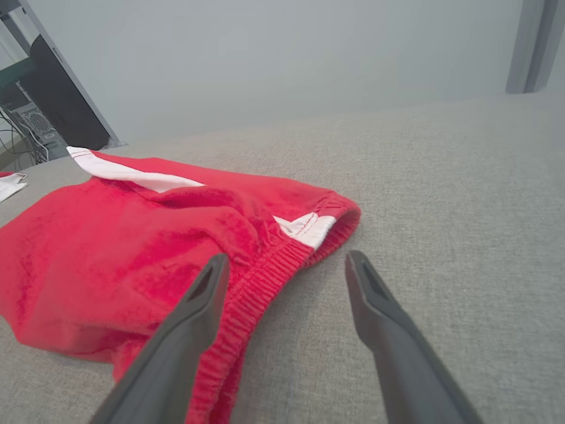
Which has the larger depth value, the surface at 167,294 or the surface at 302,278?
The surface at 302,278
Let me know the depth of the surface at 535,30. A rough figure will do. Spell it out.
Forty-four centimetres
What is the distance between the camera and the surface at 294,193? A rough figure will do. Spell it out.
Eighteen centimetres
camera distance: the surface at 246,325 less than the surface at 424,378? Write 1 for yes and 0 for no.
0
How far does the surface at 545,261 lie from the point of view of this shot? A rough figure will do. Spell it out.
Thirteen centimetres
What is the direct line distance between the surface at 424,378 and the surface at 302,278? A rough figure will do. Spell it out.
Ten centimetres
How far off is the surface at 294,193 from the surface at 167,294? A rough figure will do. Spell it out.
Nine centimetres
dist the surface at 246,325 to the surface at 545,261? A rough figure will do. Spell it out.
Fourteen centimetres
